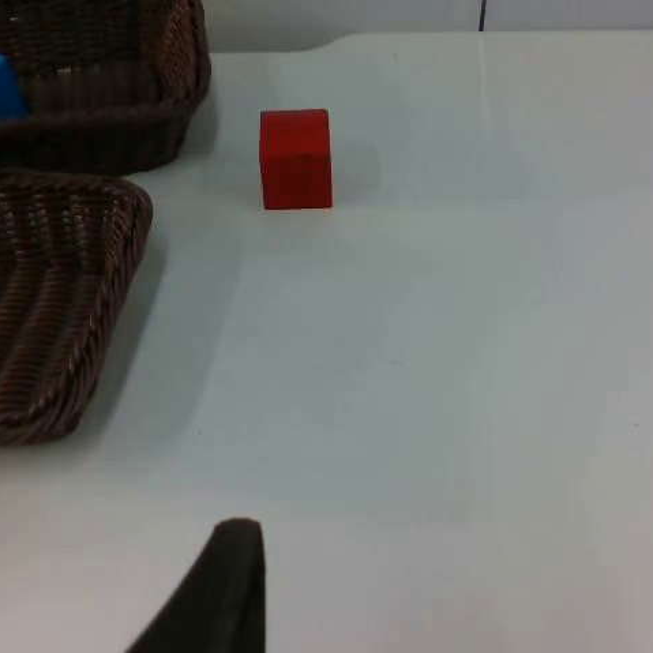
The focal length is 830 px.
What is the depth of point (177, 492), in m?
0.449
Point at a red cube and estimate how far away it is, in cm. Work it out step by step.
Position in the image: (296, 160)
Edges: (295, 109), (295, 209)
Apparent size = 209 - 109 = 100 px
True size ≈ 6.8 cm
Distance = focal length × true size / apparent size = 830 × 6.8 / 100 = 56.4 cm
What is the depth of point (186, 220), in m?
0.591
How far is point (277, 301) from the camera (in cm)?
53.6
